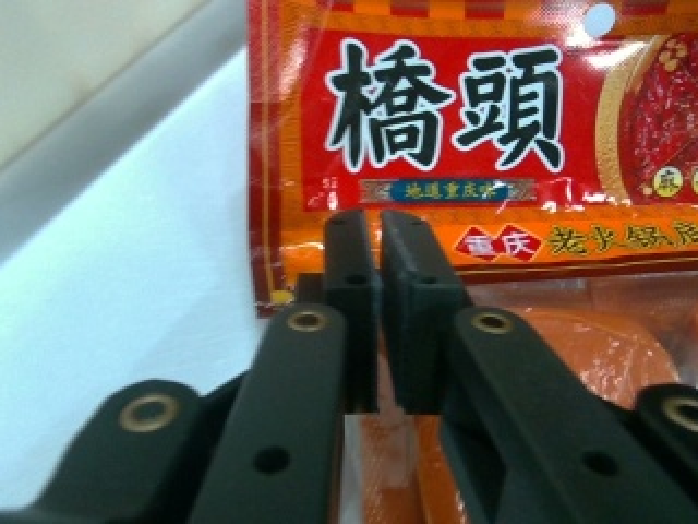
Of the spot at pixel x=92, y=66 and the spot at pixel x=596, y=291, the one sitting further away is the spot at pixel x=92, y=66.
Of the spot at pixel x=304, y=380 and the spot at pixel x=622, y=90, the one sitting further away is the spot at pixel x=622, y=90.
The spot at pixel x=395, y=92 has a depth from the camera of 12.1 cm.
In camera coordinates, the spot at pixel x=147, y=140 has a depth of 14.1 cm.
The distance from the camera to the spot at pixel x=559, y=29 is 12.3 cm.
